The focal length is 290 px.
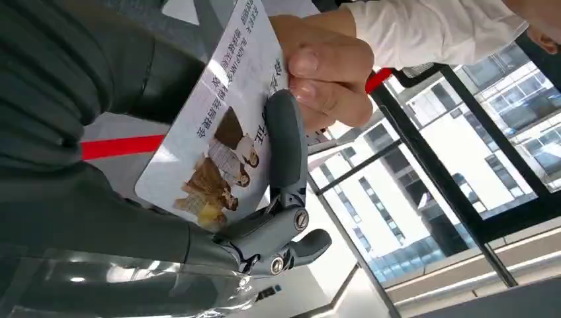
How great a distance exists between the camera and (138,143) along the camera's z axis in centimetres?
77.3

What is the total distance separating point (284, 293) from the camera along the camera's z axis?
322.2cm

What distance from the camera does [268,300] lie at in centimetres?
334.2

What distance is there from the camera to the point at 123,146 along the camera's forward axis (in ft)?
2.44

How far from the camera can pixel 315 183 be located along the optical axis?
12.654 feet

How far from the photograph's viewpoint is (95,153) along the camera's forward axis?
69.0 centimetres

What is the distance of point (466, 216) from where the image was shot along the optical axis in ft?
9.09

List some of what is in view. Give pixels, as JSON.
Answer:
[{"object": "white card", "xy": [218, 119]}]

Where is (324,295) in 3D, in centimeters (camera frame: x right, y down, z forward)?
(45.4, 140.5, 297.8)

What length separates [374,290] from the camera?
11.385ft

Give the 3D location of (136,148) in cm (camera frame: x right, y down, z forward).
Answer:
(-39.0, -3.4, 76.9)
